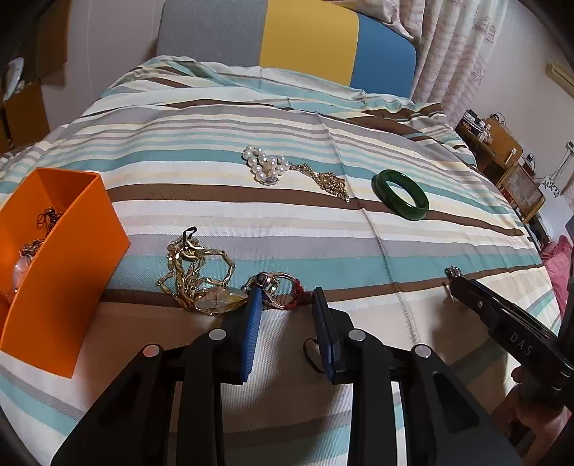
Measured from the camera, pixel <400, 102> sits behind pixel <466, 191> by 46 cm.
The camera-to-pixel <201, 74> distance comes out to 52 cm.
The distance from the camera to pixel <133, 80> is 35 cm.
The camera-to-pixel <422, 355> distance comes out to 6 cm.
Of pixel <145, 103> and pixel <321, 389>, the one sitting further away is pixel <145, 103>.
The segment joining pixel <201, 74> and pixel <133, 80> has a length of 24 cm.
